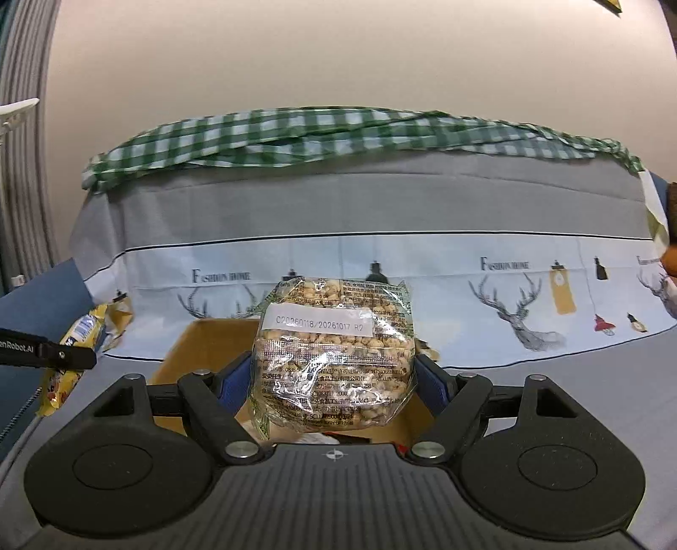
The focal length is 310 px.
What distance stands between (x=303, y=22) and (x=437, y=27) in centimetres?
36.5

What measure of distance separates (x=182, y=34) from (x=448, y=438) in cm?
100.3

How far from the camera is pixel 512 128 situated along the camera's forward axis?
0.616 metres

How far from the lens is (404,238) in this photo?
630 millimetres

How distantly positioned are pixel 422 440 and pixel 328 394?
0.065 metres

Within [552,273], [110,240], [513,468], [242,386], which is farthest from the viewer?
[552,273]

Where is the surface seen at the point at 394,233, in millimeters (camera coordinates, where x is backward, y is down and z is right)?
(-630, -103, 120)

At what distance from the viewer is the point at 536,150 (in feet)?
2.031

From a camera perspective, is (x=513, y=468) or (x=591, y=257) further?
(x=591, y=257)

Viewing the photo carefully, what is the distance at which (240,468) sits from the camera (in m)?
0.051

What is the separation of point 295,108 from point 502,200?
20.18 inches

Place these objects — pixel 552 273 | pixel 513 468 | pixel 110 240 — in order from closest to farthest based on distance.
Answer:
pixel 513 468, pixel 110 240, pixel 552 273

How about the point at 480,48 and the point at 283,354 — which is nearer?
the point at 283,354

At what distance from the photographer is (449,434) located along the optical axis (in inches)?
2.46

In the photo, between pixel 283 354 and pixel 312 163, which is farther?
pixel 312 163

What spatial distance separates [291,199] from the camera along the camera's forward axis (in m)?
0.615

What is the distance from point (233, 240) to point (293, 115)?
0.977ft

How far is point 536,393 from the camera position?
0.243ft

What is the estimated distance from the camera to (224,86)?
2.151 ft

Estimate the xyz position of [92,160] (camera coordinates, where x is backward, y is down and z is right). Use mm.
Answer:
(-543, -295, -580)

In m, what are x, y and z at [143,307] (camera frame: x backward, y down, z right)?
(-0.613, 0.052, -0.429)

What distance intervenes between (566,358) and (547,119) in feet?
2.312

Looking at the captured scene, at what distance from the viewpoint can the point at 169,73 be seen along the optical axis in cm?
62.8
